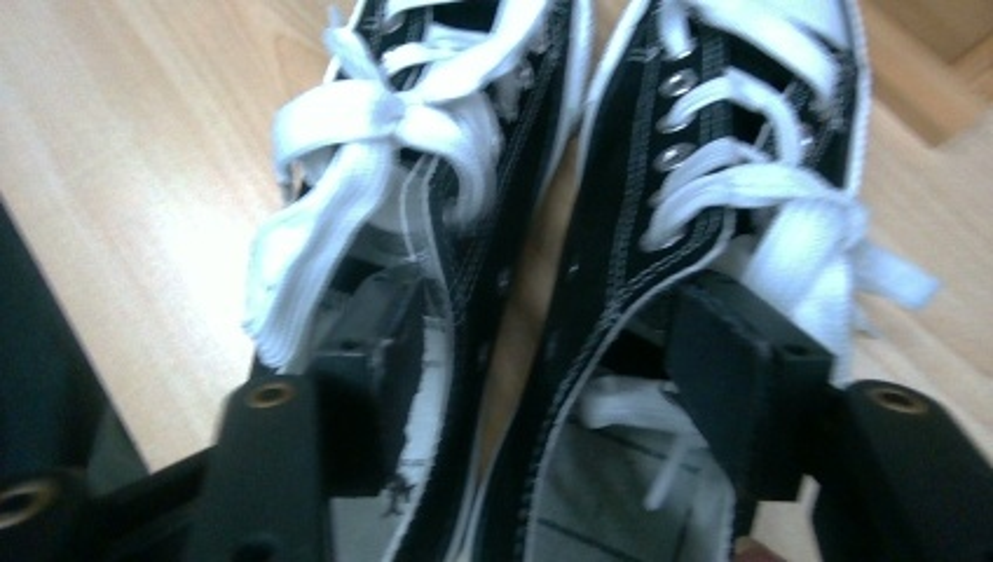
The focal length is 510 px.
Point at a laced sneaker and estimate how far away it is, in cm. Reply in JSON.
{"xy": [422, 141], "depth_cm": 10.7}
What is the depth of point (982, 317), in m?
0.177
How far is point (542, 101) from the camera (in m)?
0.156
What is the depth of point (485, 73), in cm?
12.5
